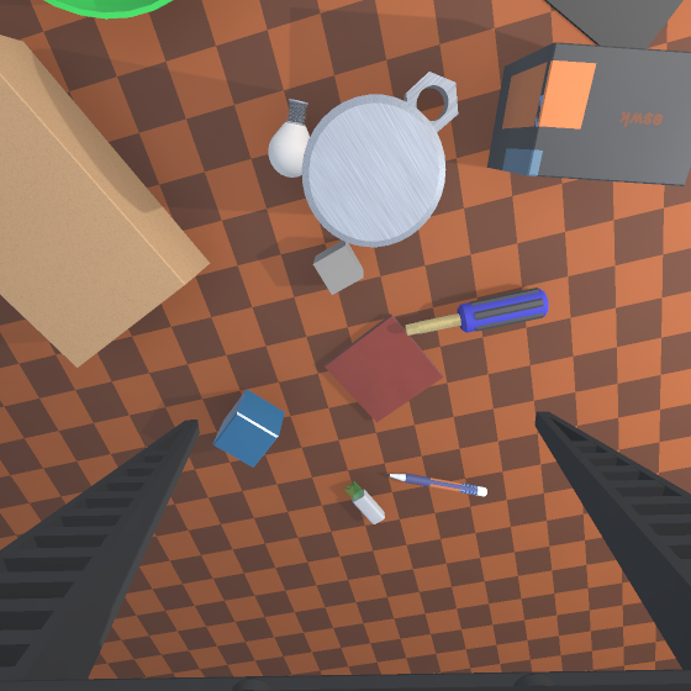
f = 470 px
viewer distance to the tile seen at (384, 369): 40 cm
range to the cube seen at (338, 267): 34 cm
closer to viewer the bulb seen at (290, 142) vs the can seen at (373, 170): The can
